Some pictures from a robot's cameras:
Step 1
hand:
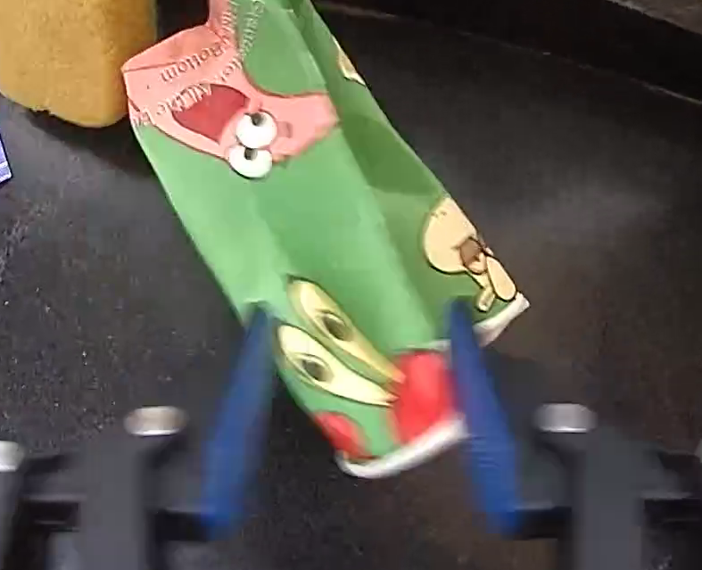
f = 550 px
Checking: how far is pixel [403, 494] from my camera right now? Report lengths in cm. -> 14.2
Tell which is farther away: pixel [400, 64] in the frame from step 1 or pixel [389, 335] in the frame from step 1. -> pixel [400, 64] in the frame from step 1
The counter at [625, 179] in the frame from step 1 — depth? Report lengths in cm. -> 15.6
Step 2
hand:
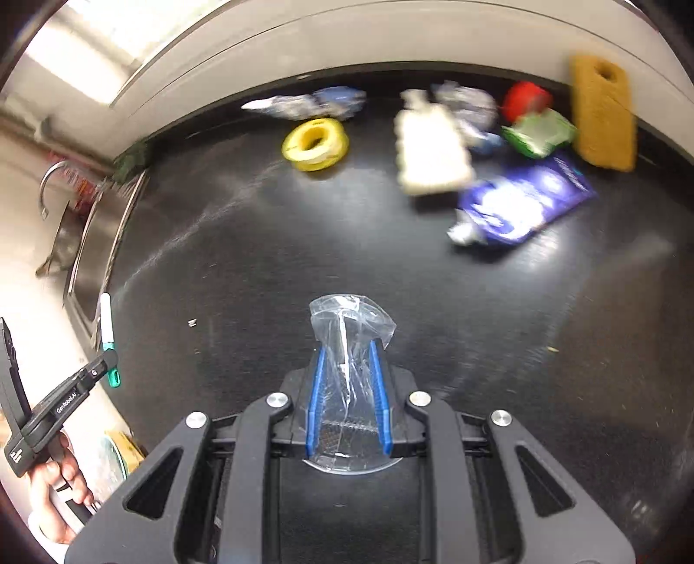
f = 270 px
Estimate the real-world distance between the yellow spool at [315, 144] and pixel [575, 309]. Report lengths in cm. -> 28.4
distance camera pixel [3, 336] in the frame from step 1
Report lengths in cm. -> 13.8
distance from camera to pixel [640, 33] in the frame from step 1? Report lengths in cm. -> 13.3
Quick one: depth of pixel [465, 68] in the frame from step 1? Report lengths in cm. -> 15.6
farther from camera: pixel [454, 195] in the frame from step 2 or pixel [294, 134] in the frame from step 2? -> pixel [294, 134] in the frame from step 2
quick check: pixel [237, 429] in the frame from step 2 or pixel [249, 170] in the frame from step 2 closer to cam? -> pixel [237, 429] in the frame from step 2
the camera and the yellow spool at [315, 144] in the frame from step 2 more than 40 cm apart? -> No
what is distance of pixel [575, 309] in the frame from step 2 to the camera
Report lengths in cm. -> 14.0
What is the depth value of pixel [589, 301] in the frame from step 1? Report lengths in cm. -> 15.1
